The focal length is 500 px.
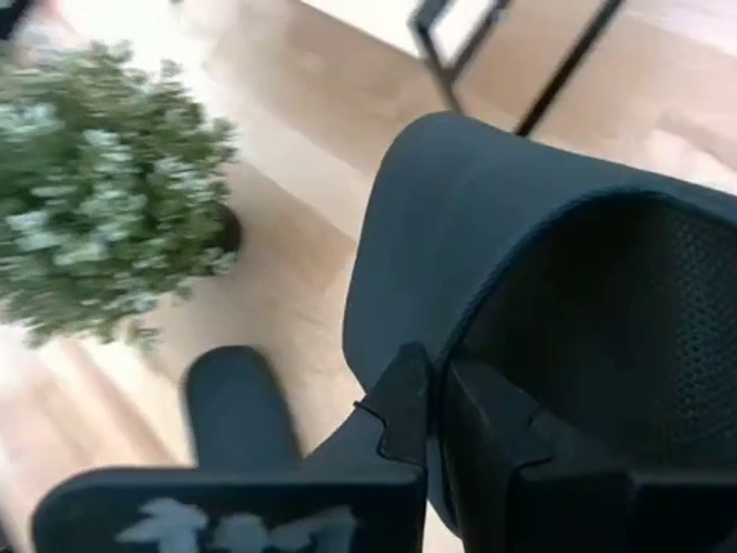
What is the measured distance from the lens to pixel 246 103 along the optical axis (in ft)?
1.488

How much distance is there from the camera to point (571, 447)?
0.200ft

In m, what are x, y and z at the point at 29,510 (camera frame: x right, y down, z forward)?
(-0.321, 0.222, 0.476)

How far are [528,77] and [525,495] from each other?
1.163ft

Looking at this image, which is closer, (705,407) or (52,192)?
(705,407)

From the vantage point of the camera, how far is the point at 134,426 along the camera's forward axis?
0.442 meters

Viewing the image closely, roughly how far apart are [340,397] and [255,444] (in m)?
0.069

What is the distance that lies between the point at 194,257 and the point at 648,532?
30.2 cm

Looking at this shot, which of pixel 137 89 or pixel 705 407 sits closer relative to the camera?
pixel 705 407

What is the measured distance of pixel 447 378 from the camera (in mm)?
87

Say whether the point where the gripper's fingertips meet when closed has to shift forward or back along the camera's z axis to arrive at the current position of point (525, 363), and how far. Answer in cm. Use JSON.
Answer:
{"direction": "forward", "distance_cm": 2.8}

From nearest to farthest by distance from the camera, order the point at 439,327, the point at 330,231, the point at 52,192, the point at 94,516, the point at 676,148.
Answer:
the point at 94,516
the point at 439,327
the point at 52,192
the point at 676,148
the point at 330,231

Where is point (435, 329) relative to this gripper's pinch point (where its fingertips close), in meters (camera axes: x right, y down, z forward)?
(0.000, -0.008, -0.003)

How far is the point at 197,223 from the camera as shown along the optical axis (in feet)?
0.974

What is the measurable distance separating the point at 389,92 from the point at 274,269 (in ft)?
0.555

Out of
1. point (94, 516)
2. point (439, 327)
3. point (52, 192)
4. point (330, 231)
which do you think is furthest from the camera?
point (330, 231)

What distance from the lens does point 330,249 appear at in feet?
1.284

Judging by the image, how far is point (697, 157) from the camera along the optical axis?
30.0 cm

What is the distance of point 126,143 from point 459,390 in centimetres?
25.2

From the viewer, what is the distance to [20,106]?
247mm

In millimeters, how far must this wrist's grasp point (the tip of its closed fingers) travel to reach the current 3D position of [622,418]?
58

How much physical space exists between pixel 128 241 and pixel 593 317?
241 millimetres

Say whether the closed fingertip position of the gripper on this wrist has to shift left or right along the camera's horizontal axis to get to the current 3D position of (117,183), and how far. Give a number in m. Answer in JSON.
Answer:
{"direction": "left", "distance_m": 0.143}

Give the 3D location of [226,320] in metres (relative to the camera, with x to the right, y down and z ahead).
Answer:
(-0.119, 0.037, 0.420)

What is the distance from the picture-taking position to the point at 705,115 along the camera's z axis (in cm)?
30.2

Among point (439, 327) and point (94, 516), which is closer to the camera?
point (94, 516)

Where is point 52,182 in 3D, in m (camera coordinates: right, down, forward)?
(-0.157, -0.047, 0.251)
